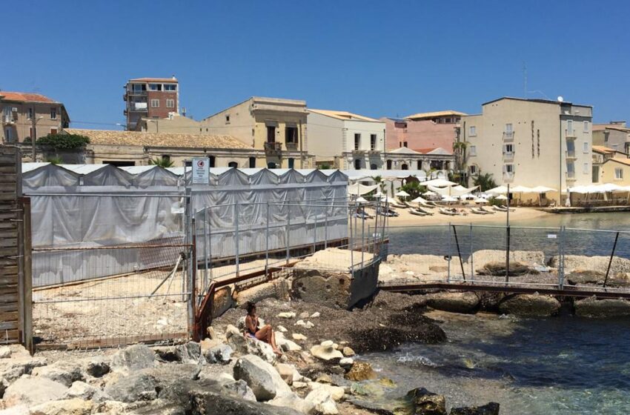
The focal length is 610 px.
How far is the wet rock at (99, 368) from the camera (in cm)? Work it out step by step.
Endpoints: (86, 368), (110, 368)
Real size ≈ 34.5 cm
Size in the image = 110 - 86 = 24 px
Distance from the camera = focal length * real size / size in the image = 610 * 34.5 / 24 = 876.9 cm
